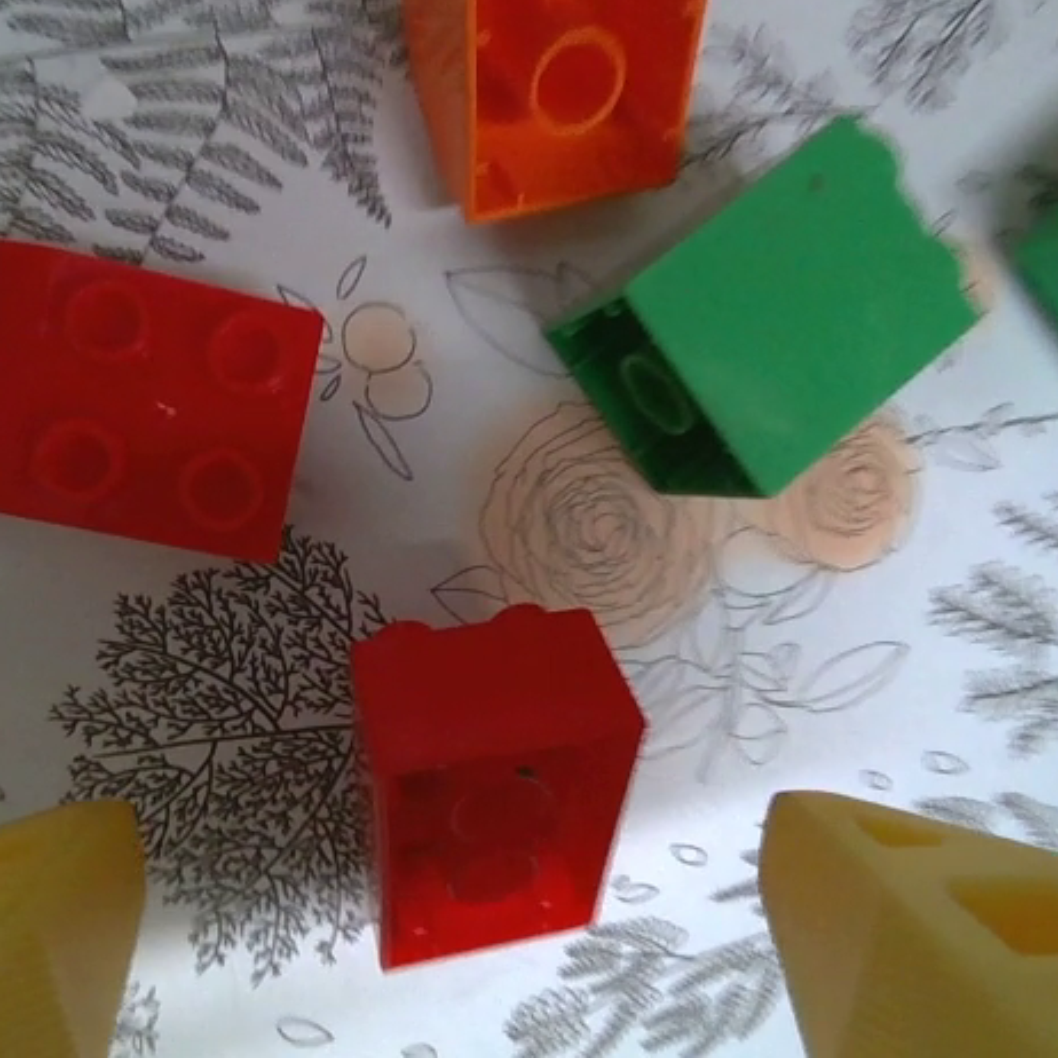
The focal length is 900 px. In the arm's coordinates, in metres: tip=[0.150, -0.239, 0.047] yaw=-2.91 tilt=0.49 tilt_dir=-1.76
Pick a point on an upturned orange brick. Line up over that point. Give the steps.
Upturned orange brick: at (566, 76)
Spot straight below the gripper: (421, 785)
Gap right in the picture ≈ 0.020 m
Gap up in the picture ≈ 0.090 m
Picture right, in the arm's axes = (cos(yaw), sin(yaw)) = (cos(-2.91), sin(-2.91)) = (-0.973, -0.230)
Picture up, in the arm's axes = (-sin(yaw), cos(yaw)) = (0.230, -0.973)
Move = gap right × picture right + gap up × picture up = 0.020 × (-0.973, -0.230) + 0.090 × (0.230, -0.973) = (0.001, -0.092) m
New position = tip + move = (0.150, -0.239) + (0.001, -0.092) = (0.151, -0.331) m
Distance to move = √(0.001² + (-0.092)²) = 0.092 m
Already lined up (within 0.02 m)? 0.092 ≥ 0.02, so no
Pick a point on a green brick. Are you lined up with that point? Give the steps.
Green brick: at (772, 312)
Spot straight below the gripper: (421, 785)
Gap right in the picture ≈ 0.041 m
Gap up in the picture ≈ 0.058 m
Picture right, in the arm's axes = (cos(yaw), sin(yaw)) = (cos(-2.91), sin(-2.91)) = (-0.973, -0.230)
Picture up, in the arm's axes = (-sin(yaw), cos(yaw)) = (0.230, -0.973)
Move = gap right × picture right + gap up × picture up = 0.041 × (-0.973, -0.230) + 0.058 × (0.230, -0.973) = (-0.027, -0.066) m
New position = tip + move = (0.150, -0.239) + (-0.027, -0.066) = (0.123, -0.305) m
Distance to move = √((-0.027)² + (-0.066)²) = 0.071 m
Lined up (within 0.02 m)? 0.071 ≥ 0.02, so no
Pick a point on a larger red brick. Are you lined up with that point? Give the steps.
Larger red brick: at (120, 401)
Spot straight below the gripper: (421, 785)
Gap right in the picture ≈ -0.035 m
Gap up in the picture ≈ 0.047 m
Picture right, in the arm's axes = (cos(yaw), sin(yaw)) = (cos(-2.91), sin(-2.91)) = (-0.973, -0.230)
Picture up, in the arm's axes = (-sin(yaw), cos(yaw)) = (0.230, -0.973)
Move = gap right × picture right + gap up × picture up = -0.035 × (-0.973, -0.230) + 0.047 × (0.230, -0.973) = (0.045, -0.038) m
New position = tip + move = (0.150, -0.239) + (0.045, -0.038) = (0.195, -0.277) m
Distance to move = √(0.045² + (-0.038)²) = 0.059 m
Lined up (within 0.02 m)? 0.059 ≥ 0.02, so no
